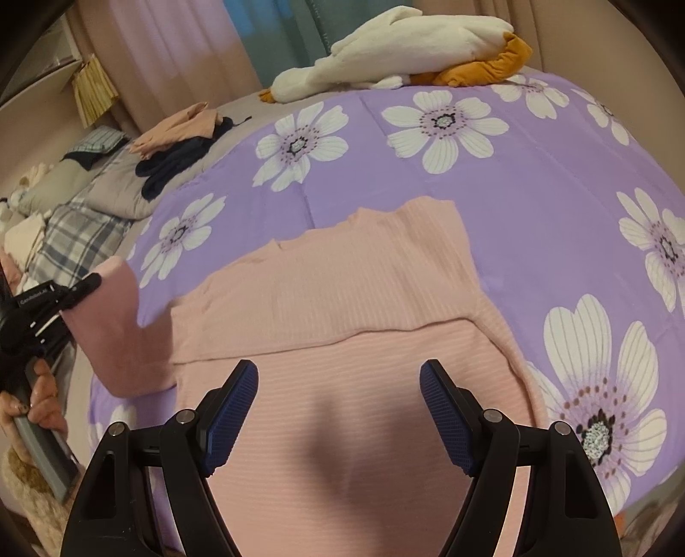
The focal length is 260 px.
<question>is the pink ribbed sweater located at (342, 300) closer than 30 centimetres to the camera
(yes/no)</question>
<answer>Yes.</answer>
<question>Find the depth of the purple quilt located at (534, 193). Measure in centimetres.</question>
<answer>26.0</answer>
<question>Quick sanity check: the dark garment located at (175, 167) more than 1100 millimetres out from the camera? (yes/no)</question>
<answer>No.</answer>
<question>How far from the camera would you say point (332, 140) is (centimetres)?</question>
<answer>45.3</answer>
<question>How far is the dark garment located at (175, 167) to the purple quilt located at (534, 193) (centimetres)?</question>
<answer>82.0</answer>
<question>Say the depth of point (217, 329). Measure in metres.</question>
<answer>0.290</answer>
